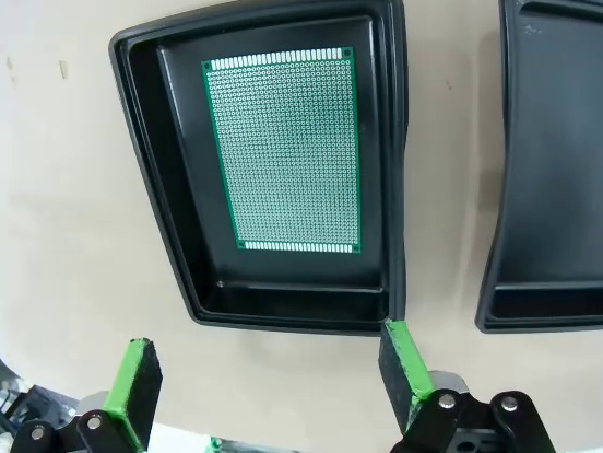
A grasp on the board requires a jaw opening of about 0.078 m.
